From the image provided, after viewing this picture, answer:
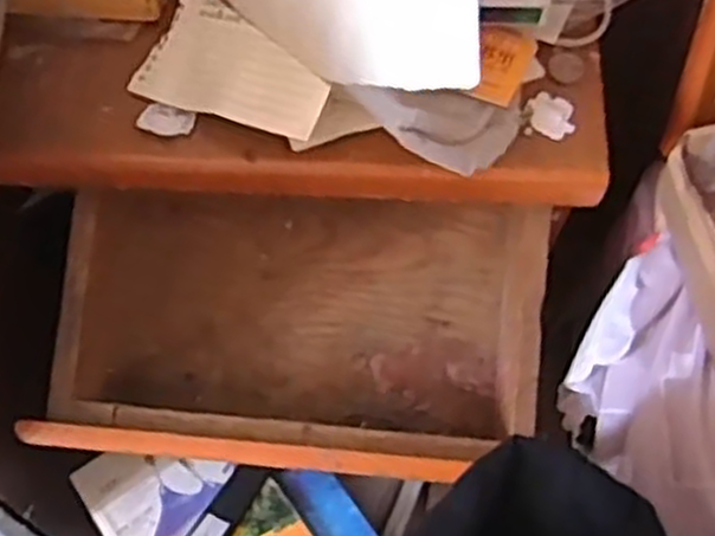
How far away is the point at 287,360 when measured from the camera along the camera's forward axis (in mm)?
769

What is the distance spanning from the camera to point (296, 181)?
2.115ft

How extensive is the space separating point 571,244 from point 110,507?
0.51 m

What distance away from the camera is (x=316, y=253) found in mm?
790

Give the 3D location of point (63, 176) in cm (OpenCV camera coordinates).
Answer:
(-20.0, -6.0, 64.7)

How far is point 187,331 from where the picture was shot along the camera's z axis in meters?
0.77

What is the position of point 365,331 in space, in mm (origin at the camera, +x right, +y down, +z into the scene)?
(6, 55, 780)

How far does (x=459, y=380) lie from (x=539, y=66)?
9.95 inches

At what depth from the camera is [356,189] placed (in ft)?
2.13

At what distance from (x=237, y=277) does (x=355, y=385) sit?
132 mm

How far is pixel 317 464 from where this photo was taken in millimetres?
637

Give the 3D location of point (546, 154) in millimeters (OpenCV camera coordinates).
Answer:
(126, -74, 645)

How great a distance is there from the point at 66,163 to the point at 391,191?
0.712 feet

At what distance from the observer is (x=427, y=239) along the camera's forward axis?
79.0cm

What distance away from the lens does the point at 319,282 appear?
784 mm

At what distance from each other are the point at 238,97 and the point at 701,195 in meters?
0.32

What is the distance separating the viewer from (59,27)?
671 mm
